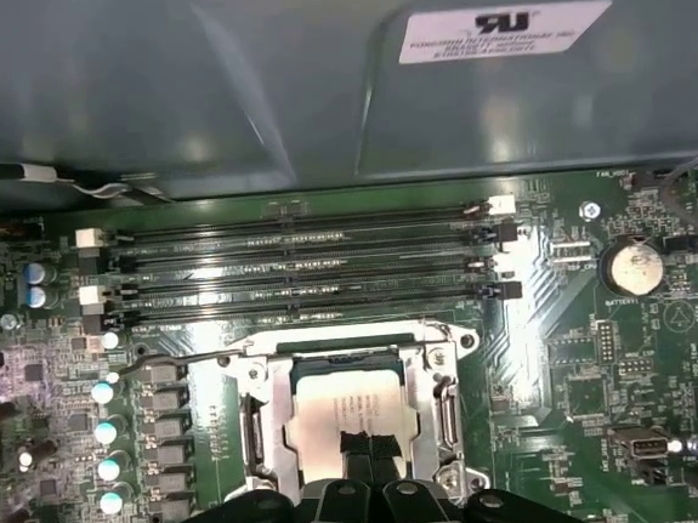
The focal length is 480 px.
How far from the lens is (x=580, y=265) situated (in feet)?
0.625

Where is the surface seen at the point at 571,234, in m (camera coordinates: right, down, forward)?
(0.088, -0.011, 0.191)

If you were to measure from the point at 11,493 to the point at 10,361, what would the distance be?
52 mm

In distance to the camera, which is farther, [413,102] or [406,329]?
[406,329]

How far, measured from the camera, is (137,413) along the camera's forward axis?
18.5 cm

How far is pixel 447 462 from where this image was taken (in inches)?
7.17

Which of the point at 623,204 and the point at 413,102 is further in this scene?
the point at 623,204

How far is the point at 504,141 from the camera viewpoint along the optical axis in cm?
14.8

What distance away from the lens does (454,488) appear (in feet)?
0.596

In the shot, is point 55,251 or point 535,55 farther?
point 55,251

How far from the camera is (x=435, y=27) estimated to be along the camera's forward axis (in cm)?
7.6

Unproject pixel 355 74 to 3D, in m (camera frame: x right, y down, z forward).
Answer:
(0.001, -0.035, 0.092)

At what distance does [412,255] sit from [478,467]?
0.288 ft

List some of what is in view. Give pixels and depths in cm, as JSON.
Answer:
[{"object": "cpu", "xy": [344, 404], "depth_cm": 17.9}]

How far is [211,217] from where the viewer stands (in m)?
0.188

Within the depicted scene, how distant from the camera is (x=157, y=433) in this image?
0.586 feet

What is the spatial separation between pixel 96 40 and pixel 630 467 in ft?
0.731

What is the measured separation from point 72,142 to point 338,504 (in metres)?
0.114
